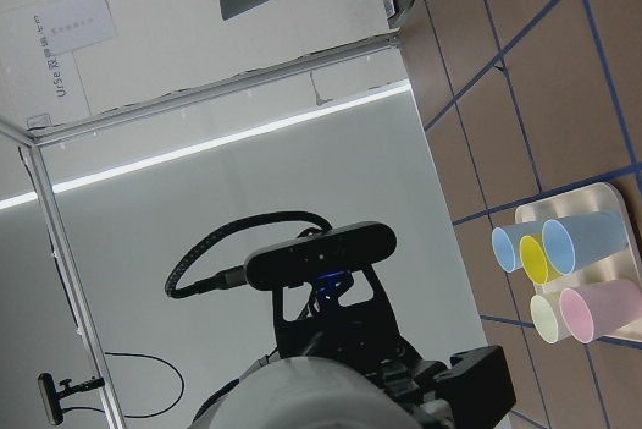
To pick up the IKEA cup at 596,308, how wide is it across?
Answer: 0.067 metres
